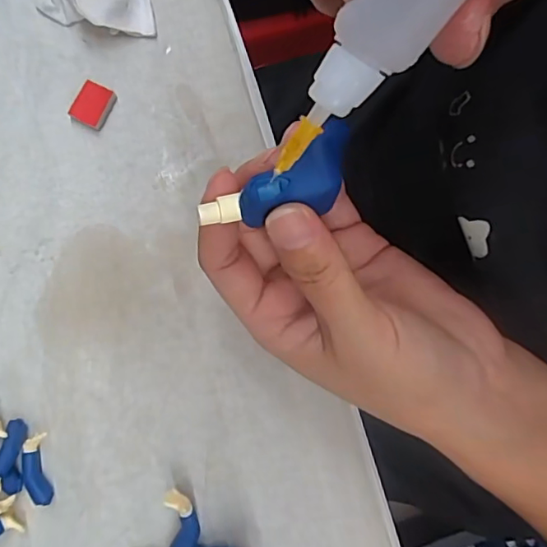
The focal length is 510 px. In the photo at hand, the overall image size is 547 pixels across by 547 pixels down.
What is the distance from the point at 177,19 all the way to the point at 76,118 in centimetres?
8.1

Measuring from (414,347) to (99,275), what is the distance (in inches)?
5.66

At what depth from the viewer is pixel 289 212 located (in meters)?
0.161

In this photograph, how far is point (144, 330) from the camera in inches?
9.54

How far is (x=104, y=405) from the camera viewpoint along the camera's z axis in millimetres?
235

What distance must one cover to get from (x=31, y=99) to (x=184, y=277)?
12.7 centimetres

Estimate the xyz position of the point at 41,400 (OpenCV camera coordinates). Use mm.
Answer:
(-108, 58, 232)

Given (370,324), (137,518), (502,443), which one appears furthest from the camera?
(137,518)

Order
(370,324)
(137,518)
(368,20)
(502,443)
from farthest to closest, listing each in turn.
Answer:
(137,518) > (502,443) > (370,324) > (368,20)

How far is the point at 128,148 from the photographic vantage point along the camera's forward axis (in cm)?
25.5

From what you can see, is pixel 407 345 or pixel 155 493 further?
pixel 155 493

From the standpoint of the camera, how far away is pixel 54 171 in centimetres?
24.6

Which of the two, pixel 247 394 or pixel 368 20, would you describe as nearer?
pixel 368 20

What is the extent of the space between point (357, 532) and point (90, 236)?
6.97 inches

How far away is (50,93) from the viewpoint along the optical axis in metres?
0.249

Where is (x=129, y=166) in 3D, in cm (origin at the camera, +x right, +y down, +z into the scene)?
(-7.5, -5.6, 25.3)

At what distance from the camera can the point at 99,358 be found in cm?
23.7

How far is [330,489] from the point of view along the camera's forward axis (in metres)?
0.247

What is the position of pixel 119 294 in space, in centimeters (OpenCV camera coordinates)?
(-7.5, 1.0, 24.3)

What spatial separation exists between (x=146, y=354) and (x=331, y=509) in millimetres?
104

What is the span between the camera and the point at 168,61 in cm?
26.1

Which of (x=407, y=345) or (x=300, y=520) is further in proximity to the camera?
(x=300, y=520)
